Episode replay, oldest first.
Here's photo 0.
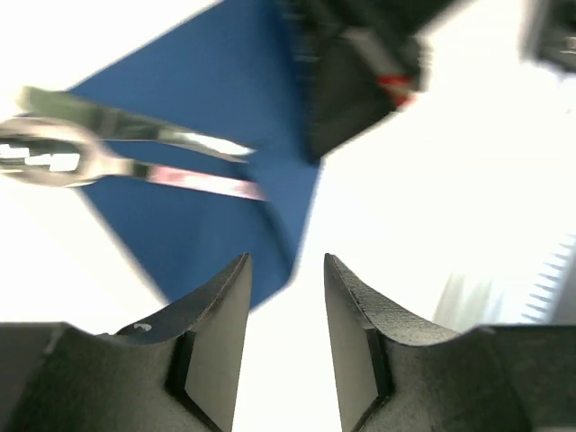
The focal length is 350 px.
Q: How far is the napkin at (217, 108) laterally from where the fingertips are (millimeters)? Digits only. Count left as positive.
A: 42
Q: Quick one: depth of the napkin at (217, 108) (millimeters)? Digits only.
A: 248
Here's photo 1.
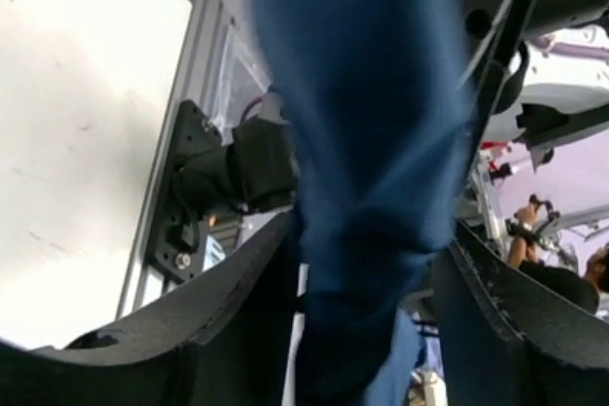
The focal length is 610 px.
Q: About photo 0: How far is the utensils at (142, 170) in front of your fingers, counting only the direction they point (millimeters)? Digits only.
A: 101
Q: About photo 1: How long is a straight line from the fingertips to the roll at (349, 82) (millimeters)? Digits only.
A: 85
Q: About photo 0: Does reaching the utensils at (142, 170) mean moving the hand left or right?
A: left
